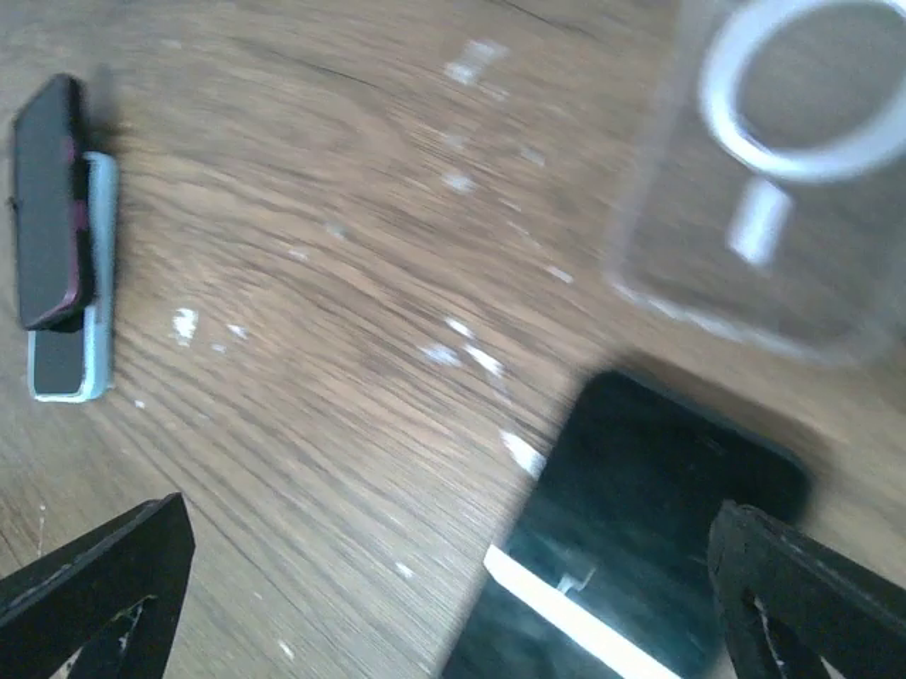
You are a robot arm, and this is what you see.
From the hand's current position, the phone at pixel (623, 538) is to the right.
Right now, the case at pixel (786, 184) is 13.6 centimeters from the gripper tips.
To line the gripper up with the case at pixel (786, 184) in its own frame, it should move 9.2 centimeters right and 4.6 centimeters up.
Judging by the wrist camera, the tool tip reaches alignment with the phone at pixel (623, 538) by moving down.
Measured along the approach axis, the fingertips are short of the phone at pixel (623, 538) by 5.4 centimeters.
